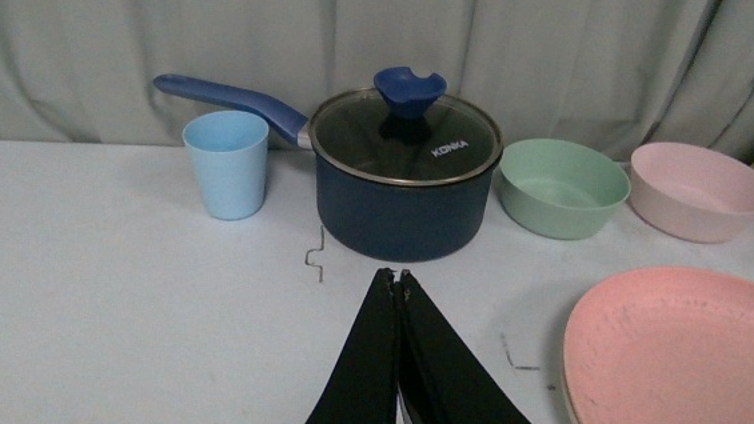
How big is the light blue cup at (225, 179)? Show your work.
Actual size ≈ 10.3 cm
Endpoints: (225, 111), (225, 219)
Size in the image = 219 − 111 = 108 px
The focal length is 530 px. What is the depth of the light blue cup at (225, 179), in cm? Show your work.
Depth = focal length × actual size / size in the image = 530 × 10.3 / 108 = 50.5 cm
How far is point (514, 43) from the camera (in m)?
0.51
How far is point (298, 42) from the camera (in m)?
0.51
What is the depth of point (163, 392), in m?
0.35
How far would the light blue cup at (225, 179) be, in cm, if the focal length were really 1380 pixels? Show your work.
Depth = focal length × actual size / size in the image = 1380 × 10.3 / 108 = 131.6 cm
